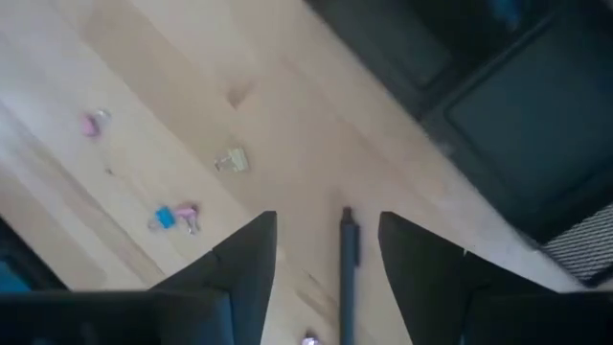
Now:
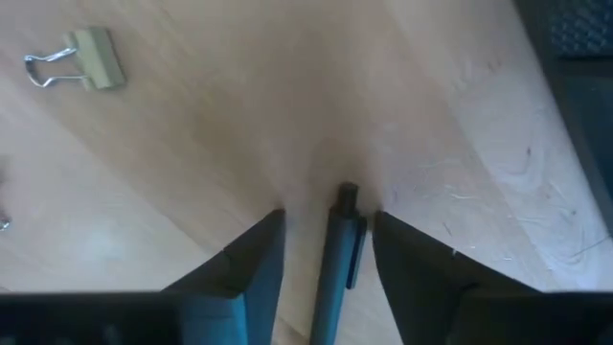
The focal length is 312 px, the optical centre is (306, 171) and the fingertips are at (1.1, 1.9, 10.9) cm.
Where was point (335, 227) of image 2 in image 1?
[343, 229]
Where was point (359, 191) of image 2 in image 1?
[353, 210]
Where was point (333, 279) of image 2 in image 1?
[346, 259]
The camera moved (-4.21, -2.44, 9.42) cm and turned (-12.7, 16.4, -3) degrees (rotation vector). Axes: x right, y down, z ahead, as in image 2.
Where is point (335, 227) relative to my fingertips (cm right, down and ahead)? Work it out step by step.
Match in image 1: (343, 229)
Lens distortion: small
With the camera's turn undone = (343, 229) rotated by (12.7, -16.4, 3) degrees = (252, 158)
Disparity in x = 252 - 335 = -83 px
Pixels from centre = 252 - 306 = -54 px
Depth = (focal length * move right - pixels from centre * move ahead) / disparity = (312 * (-4.21) - (-54) * 9.42) / (-83) = (-1313.52 - (-508.68)) / (-83) = -804.84 / (-83) = 9.7 cm
Right of the camera = (x - centre x) * depth / focal length = (335 - 306) * 9.7 / 312 = 0.9 cm
Down from the camera = (y - centre y) * depth / focal length = (227 - 171) * 9.7 / 312 = 1.7 cm
Offset = (right, down, depth) - fingertips = (0.9, 1.7, 9.7) - (1.1, 1.9, 10.9) = (-0.2, -0.2, -1.2) cm
Between the fingers? yes
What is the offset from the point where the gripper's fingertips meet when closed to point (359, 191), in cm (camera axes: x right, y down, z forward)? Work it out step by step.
Match in image 1: (353, 210)
Lens distortion: small
With the camera's turn undone = (353, 210) rotated by (12.7, -16.4, 3) degrees = (262, 140)
Disparity in x = 262 - 359 = -97 px
Pixels from centre = 262 - 306 = -44 px
Depth = (focal length * move right - pixels from centre * move ahead) / disparity = (312 * (-4.21) - (-44) * 9.42) / (-97) = (-1313.52 - (-414.48)) / (-97) = -899.04 / (-97) = 9.3 cm
Right of the camera = (x - centre x) * depth / focal length = (359 - 306) * 9.3 / 312 = 1.6 cm
Down from the camera = (y - centre y) * depth / focal length = (191 - 171) * 9.3 / 312 = 0.6 cm
Offset = (right, down, depth) - fingertips = (1.6, 0.6, 9.3) - (1.1, 1.9, 10.9) = (0.5, -1.3, -1.6) cm
Between the fingers? maybe
